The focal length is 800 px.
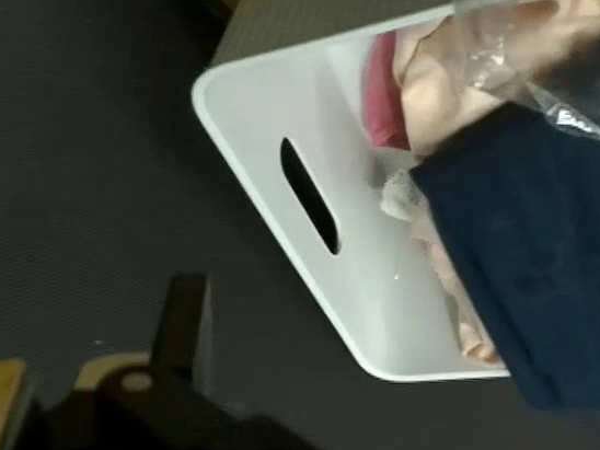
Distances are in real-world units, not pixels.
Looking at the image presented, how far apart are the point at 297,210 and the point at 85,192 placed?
0.126 metres

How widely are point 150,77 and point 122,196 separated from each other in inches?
3.56

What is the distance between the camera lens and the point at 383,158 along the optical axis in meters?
0.605

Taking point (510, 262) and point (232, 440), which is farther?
point (510, 262)

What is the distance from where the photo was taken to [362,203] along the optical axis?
1.913ft

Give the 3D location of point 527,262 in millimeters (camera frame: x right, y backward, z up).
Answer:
(131, -467, -21)

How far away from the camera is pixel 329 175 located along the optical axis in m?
0.545

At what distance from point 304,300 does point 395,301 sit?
0.240ft

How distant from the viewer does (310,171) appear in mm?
524

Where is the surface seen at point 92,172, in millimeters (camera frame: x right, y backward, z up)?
(-123, -473, 31)

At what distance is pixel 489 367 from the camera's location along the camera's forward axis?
0.561m

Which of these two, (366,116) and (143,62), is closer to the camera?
(143,62)

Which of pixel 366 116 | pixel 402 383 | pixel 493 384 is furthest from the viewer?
pixel 493 384

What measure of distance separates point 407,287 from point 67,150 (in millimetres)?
282

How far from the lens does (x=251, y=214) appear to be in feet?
1.856

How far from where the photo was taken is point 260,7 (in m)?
0.421

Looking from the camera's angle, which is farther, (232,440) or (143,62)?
(143,62)

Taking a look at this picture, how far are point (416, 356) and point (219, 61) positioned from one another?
0.288 m

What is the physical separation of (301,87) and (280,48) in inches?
5.72

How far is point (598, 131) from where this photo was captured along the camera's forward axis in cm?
26.0

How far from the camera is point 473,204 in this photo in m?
0.469

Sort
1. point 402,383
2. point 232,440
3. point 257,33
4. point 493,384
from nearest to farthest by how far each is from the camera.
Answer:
point 232,440
point 257,33
point 402,383
point 493,384

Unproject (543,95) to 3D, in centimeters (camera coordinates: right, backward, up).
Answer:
(7.8, -26.0, 4.2)
